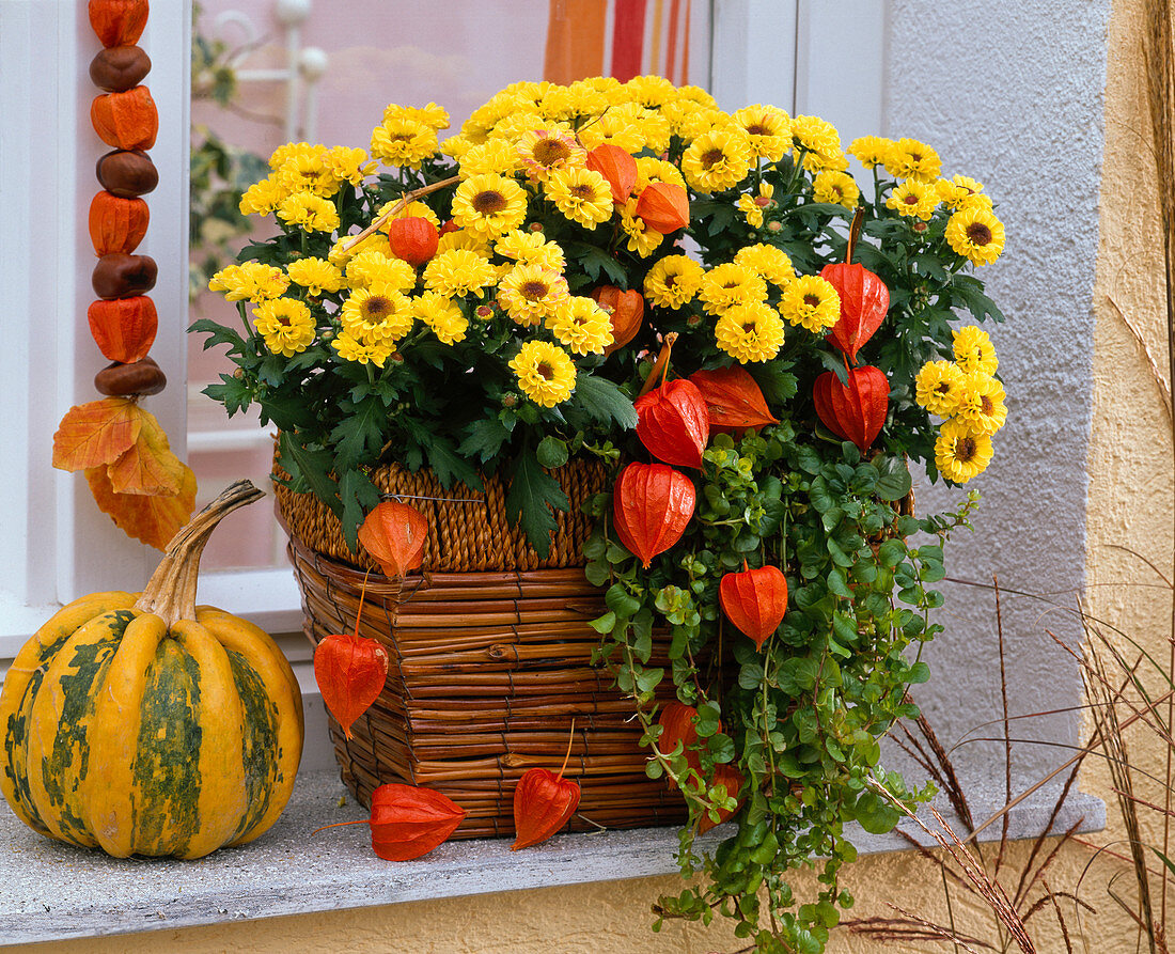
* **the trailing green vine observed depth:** 90 cm.
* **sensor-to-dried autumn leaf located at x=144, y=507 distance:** 103 cm.
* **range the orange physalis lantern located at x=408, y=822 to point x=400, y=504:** 19 cm.
